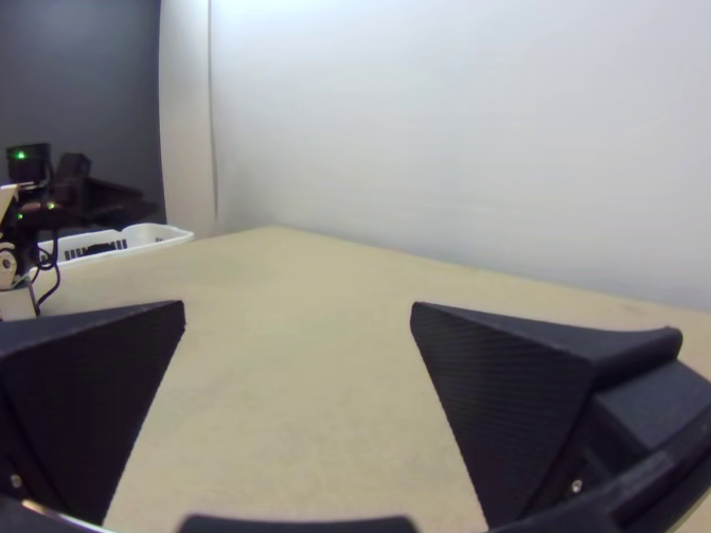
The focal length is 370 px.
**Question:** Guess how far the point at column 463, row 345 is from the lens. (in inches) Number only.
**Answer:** 3.3

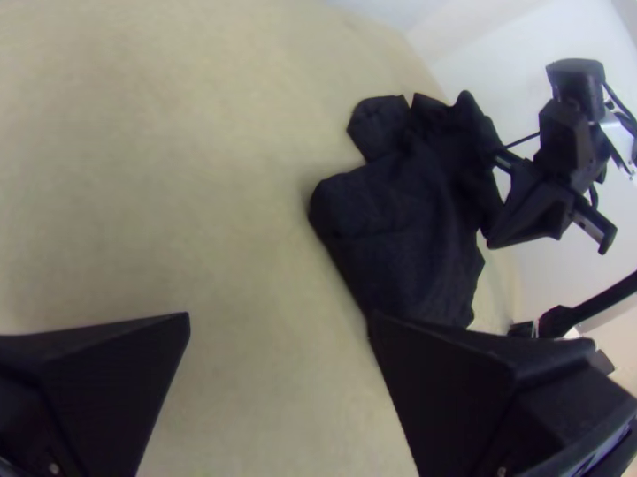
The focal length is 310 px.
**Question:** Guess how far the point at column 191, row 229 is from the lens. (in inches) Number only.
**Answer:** 5.8

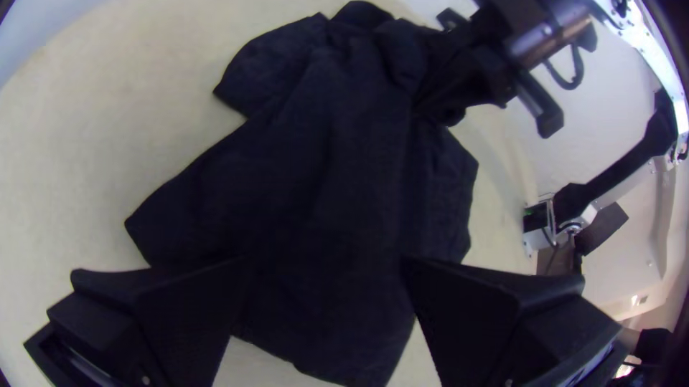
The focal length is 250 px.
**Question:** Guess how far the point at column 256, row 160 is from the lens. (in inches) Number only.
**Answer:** 5.2

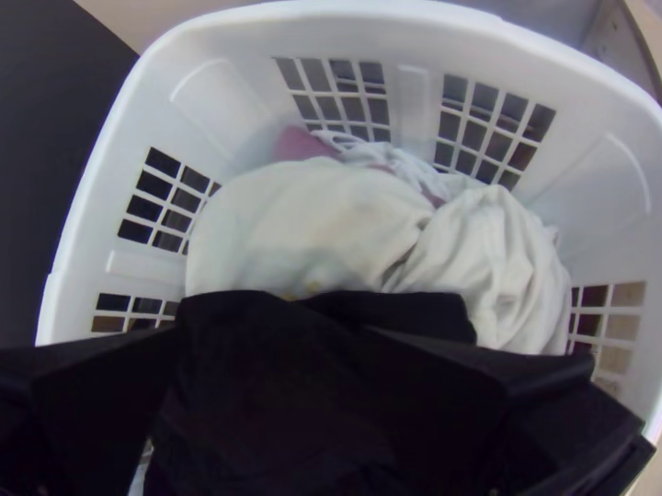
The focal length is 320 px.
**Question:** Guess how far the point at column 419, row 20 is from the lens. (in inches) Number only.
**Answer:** 5.5

